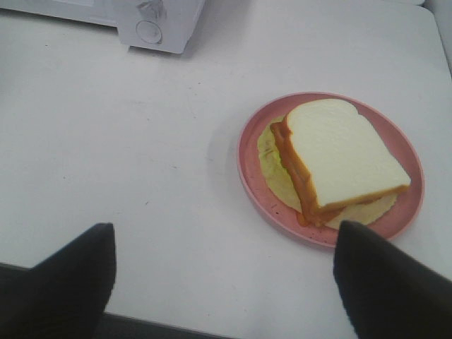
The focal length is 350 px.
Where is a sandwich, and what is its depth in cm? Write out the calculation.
Location: (328, 165)
Endpoints: (288, 112), (369, 223)
Size in pixels = √((369 − 288)² + (223 − 112)²) = 137 px
Real size ≈ 14.7 cm
Distance = focal length × real size / size in pixels = 350 × 14.7 / 137 = 37.6 cm
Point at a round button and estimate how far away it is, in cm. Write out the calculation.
Location: (148, 31)
Endpoints: (136, 32), (160, 32)
Size in pixels = 160 − 136 = 24 px
Real size ≈ 3.4 cm
Distance = focal length × real size / size in pixels = 350 × 3.4 / 24 = 49.6 cm
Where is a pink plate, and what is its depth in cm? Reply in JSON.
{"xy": [281, 215], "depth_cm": 37.7}
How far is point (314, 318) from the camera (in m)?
0.330
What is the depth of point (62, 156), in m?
0.419
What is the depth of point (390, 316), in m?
0.088
